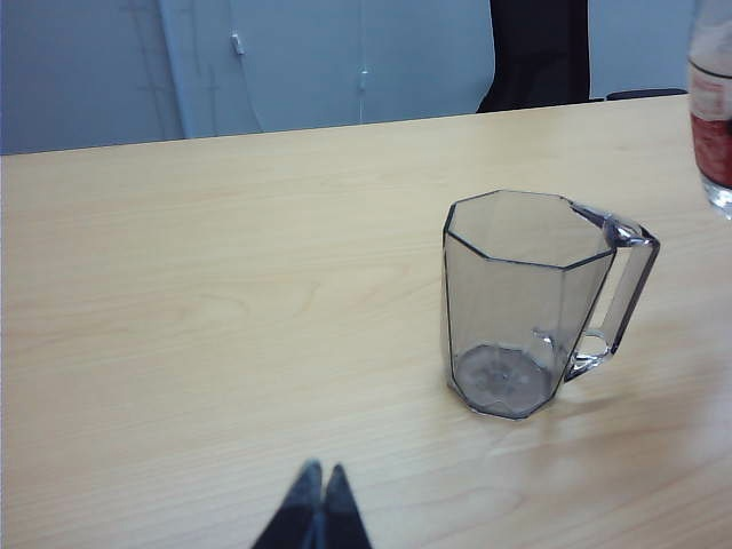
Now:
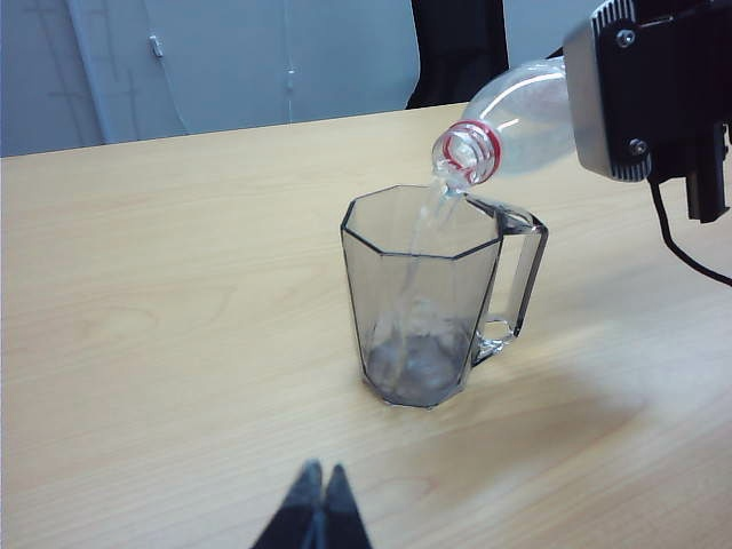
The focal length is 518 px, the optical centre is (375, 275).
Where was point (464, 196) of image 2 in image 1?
[570, 204]
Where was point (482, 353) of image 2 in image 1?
[575, 369]
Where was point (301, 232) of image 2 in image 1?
[382, 232]
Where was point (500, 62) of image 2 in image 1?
[581, 66]
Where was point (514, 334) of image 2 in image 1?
[611, 351]
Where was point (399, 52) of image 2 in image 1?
[474, 53]
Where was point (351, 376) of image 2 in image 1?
[436, 380]
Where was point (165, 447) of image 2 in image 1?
[256, 435]
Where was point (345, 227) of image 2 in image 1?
[448, 230]
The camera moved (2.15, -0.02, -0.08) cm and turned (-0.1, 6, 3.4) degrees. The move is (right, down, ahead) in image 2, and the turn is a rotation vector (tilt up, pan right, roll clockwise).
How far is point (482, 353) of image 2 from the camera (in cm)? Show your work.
Match in image 1: (575, 369)
Lens distortion: small
With the camera's turn undone = (575, 369) rotated by (0.1, -6, -3.4) degrees = (520, 355)
Disparity in x = 520 - 482 = 38 px
Pixels from centre = 520 - 375 = 145 px
Depth = (focal length × move right - pixels from centre × move ahead) / disparity = (518 × 2.15 - 145 × (-0.08)) / 38 = (1113.7 - (-11.6)) / 38 = 1125.3 / 38 = 29.6 cm
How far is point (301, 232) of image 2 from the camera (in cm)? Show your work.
Match in image 1: (382, 232)
Lens distortion: small
With the camera's turn undone = (382, 232) rotated by (0.1, -6, -3.4) degrees = (325, 232)
Disparity in x = 325 - 301 = 24 px
Pixels from centre = 325 - 375 = -50 px
Depth = (focal length × move right - pixels from centre × move ahead) / disparity = (518 × 2.15 - (-50) × (-0.08)) / 24 = (1113.7 - 4) / 24 = 1109.7 / 24 = 46.2 cm
